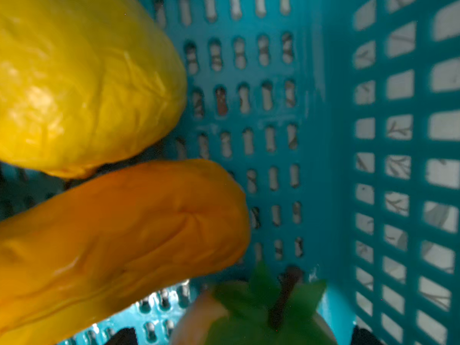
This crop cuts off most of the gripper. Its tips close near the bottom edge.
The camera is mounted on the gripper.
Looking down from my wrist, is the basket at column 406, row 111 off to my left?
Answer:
No.
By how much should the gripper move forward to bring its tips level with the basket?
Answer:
Roughly 0.4 inches.
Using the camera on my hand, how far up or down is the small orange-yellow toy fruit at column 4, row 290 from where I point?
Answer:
Up: 1.4 inches.
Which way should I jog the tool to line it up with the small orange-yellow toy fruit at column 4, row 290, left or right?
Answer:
Left.
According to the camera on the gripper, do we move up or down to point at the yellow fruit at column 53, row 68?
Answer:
Up.
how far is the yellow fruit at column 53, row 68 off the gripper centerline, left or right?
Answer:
Left: 1.5 inches.
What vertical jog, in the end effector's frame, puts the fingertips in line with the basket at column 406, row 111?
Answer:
Up: 3.0 inches.
